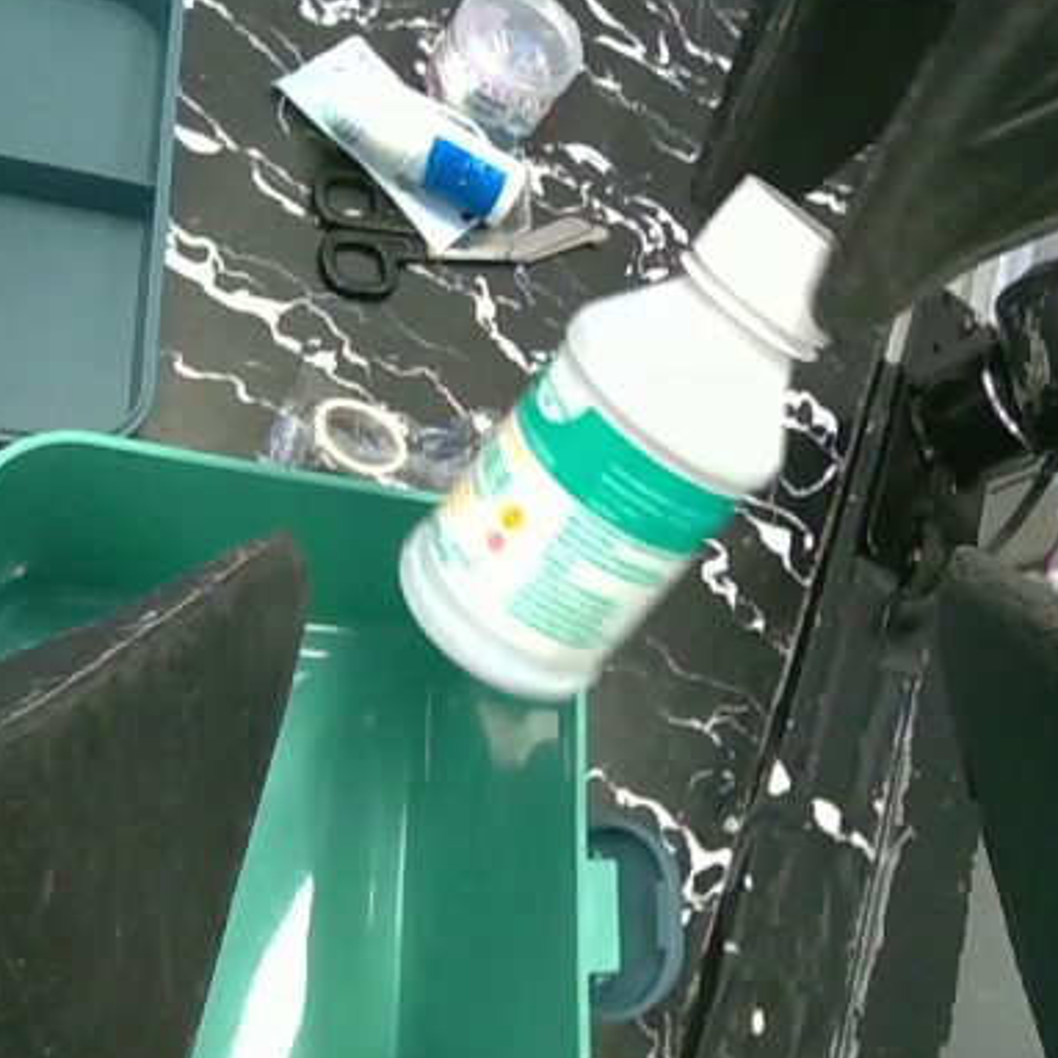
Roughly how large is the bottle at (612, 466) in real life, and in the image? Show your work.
Real span ≈ 10.0 cm
Edges: (445, 653), (823, 231)
Apparent span = √((823 - 445)² + (653 - 231)²) = 567 px
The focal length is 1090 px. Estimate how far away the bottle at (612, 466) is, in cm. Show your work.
Depth = focal length × real span / apparent span = 1090 × 10.0 / 567 = 19.2 cm
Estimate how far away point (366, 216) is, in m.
0.47
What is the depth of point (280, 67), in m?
0.48
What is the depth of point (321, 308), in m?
0.44
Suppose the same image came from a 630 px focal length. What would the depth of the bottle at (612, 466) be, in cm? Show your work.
Depth = focal length × real span / apparent span = 630 × 10.0 / 567 = 11.1 cm
